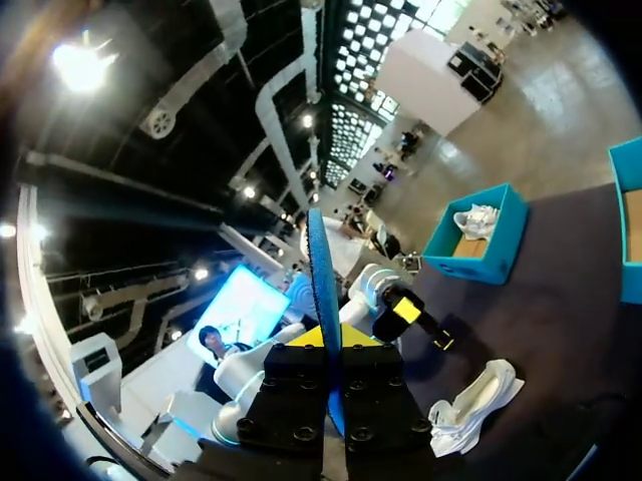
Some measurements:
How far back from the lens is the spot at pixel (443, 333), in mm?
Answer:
approx. 302 millimeters
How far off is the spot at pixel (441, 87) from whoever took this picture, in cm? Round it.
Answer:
approx. 352 centimeters
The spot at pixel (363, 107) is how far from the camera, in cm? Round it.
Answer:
approx. 618 centimeters
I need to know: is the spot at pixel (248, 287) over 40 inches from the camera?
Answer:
yes
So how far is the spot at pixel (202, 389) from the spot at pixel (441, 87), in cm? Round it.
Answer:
approx. 748 centimeters
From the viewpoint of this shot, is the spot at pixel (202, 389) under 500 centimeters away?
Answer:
yes
